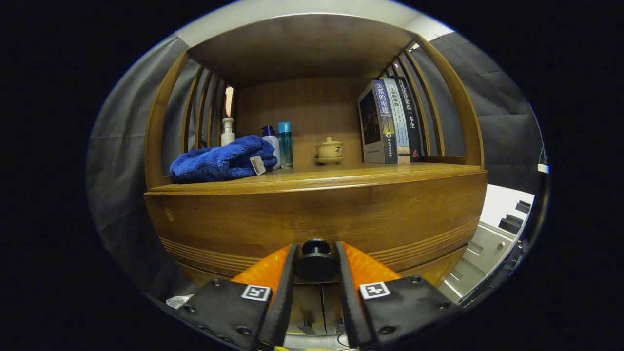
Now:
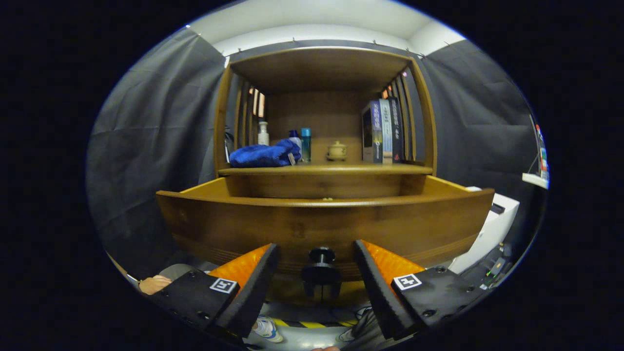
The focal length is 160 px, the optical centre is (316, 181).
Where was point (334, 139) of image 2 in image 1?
[324, 136]
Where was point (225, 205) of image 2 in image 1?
moved
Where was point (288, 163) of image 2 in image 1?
[252, 172]
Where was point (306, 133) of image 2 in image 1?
[284, 129]
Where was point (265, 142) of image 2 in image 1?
[230, 145]
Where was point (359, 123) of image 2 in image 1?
[355, 114]
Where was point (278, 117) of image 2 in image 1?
[251, 113]
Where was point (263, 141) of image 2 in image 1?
[228, 144]
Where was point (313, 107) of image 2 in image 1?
[293, 97]
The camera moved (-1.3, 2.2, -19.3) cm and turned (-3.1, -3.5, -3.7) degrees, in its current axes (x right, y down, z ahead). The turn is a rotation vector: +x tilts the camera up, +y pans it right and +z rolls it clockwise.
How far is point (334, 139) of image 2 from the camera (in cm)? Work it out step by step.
In image 1: (324, 136)
Lens distortion: too large to triangulate
Depth by eye ≈ 70.6 cm
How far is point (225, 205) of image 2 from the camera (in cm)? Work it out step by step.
In image 1: it moved, so can't triangulate
Depth by eye ≈ 15.6 cm
